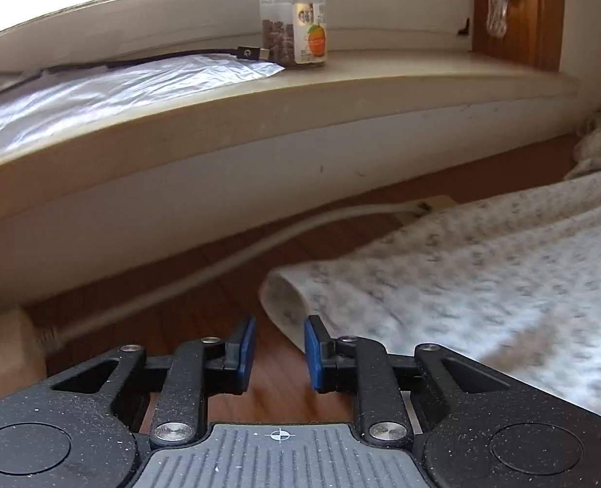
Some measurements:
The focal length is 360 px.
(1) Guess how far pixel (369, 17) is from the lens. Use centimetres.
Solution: 33.8 cm
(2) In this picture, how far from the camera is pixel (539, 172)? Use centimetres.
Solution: 37.5 cm
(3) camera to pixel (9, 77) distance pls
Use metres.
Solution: 0.182 m
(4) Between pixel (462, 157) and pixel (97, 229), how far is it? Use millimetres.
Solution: 365 mm
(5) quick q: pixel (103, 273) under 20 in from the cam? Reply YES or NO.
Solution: YES
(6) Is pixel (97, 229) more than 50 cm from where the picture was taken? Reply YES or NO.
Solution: NO
